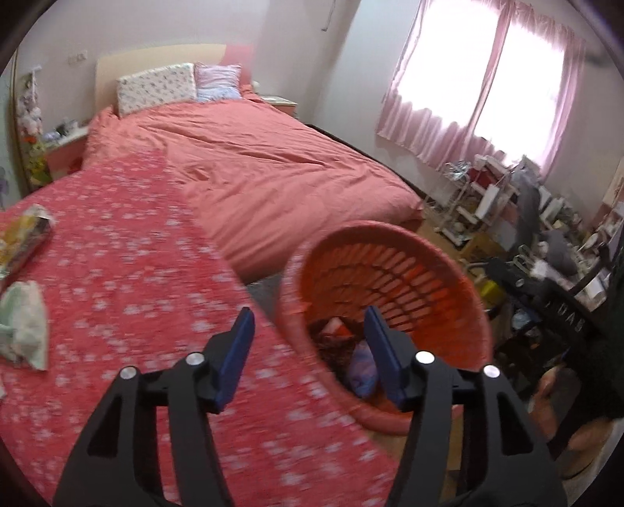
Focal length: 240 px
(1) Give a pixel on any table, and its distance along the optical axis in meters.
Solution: (x=129, y=281), 0.164 meters
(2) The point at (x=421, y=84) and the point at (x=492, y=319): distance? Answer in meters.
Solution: 2.079 meters
